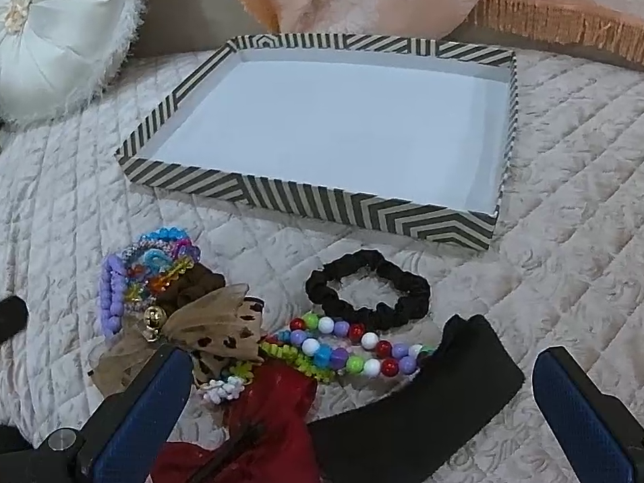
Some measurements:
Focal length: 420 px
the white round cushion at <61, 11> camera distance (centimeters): 40.1
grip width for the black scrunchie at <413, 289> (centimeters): 6.5
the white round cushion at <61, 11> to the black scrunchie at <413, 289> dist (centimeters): 57.0
